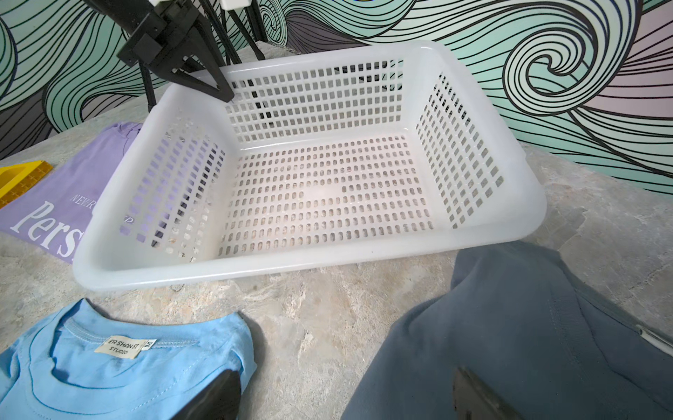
Looking at this photo, what's the depth of the bench located at (309, 320), in centimetres? Digits only.
23
What's the camera depth reading for the spot at (197, 161), in centimetres? Digits only.
30
i need the depth for the grey shirt located at (509, 345)
In centimetres, please. Digits only.
20
How far into the scene is the spot at (560, 23), counting from the camera, in centimetres? Digits only.
28
need distance the bench located at (309, 320) to the grey shirt located at (509, 345)
In centimetres, please. Digits only.
18
what is the distance from camera to the spot at (538, 29) minus the distance to the spot at (160, 15)
In centimetres, please. Digits only.
5
